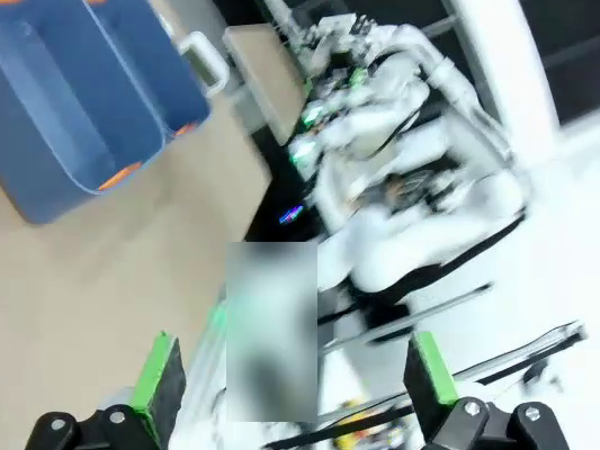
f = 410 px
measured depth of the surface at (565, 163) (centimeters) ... 339
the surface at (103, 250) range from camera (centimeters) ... 44
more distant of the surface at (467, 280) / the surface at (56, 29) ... surface at (467, 280)
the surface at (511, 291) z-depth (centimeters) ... 281
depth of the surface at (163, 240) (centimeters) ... 55
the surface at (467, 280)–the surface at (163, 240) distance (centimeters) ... 298
